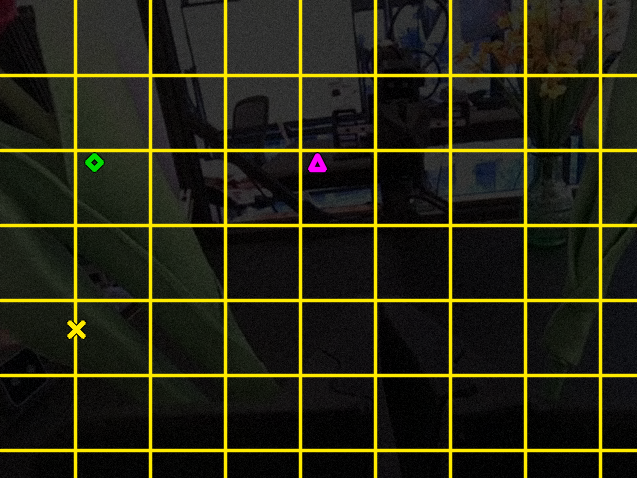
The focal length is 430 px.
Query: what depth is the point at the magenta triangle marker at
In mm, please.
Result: about 1196 mm
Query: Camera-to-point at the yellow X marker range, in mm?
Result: about 88 mm
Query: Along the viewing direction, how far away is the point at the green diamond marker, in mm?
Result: about 87 mm
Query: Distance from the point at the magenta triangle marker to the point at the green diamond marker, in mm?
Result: about 1128 mm
